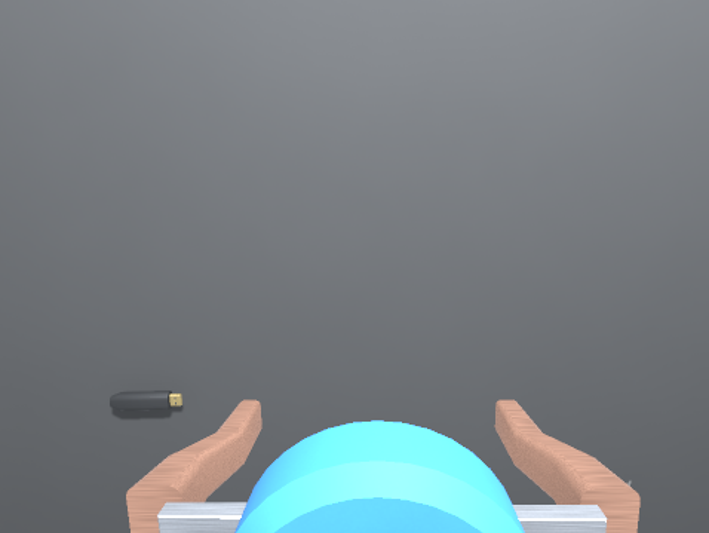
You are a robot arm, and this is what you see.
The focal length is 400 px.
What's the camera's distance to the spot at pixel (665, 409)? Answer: 28.3 centimeters
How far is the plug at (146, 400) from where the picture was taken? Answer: 25.7 centimeters
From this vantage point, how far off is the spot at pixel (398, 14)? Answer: 21.9 centimeters
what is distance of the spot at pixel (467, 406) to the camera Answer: 27.6 centimeters
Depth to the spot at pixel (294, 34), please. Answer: 21.9 centimeters
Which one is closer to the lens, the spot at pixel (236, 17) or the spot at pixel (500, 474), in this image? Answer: the spot at pixel (236, 17)
